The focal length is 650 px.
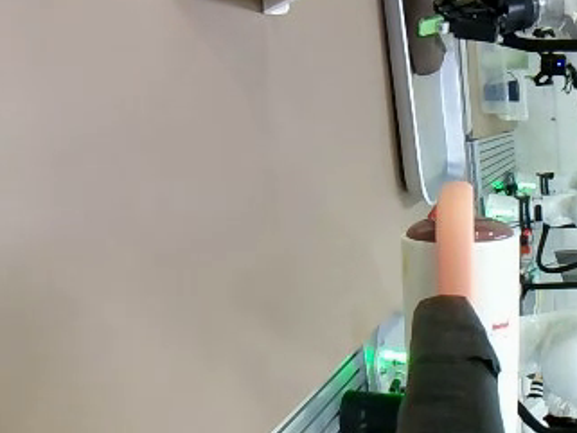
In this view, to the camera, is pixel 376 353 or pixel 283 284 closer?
pixel 283 284

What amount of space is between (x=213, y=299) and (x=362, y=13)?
1.393ft

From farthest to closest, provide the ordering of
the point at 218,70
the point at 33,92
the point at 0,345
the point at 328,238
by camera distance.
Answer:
1. the point at 328,238
2. the point at 218,70
3. the point at 33,92
4. the point at 0,345

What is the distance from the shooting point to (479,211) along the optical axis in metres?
2.187

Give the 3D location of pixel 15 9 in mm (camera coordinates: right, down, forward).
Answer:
(-139, -106, 300)

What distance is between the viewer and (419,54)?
34.21 inches

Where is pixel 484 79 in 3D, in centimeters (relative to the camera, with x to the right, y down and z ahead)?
(70.9, -52.2, 232.0)

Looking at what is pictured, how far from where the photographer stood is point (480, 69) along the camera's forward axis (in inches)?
90.28

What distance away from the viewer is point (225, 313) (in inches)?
18.10

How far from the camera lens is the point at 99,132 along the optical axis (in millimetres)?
356

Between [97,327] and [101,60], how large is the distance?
148 millimetres

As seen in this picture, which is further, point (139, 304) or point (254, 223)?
point (254, 223)

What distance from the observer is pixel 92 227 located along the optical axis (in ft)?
1.140

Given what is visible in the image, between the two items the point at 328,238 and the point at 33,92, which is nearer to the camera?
the point at 33,92

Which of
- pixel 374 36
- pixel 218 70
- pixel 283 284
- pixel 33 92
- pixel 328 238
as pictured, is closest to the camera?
pixel 33 92

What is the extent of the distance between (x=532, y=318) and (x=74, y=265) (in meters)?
0.931

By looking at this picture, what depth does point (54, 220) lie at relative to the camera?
0.323 metres

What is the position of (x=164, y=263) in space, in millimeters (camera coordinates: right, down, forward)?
(-78, 28, 403)

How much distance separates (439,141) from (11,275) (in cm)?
81.0

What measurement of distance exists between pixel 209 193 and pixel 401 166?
0.432m

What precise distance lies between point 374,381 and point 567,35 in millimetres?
629

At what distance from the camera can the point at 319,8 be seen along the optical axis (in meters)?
0.622

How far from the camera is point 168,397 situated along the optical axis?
39.5cm
